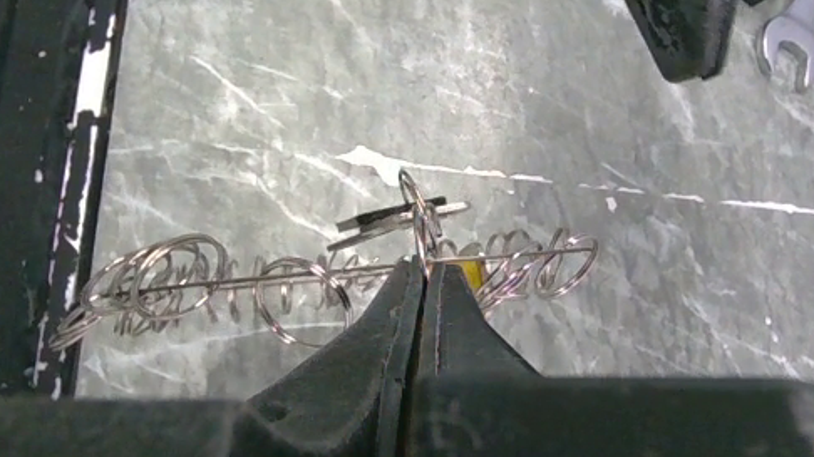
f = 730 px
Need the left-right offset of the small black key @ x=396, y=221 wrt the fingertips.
left: 2.6 cm
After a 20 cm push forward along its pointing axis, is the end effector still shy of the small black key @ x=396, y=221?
no
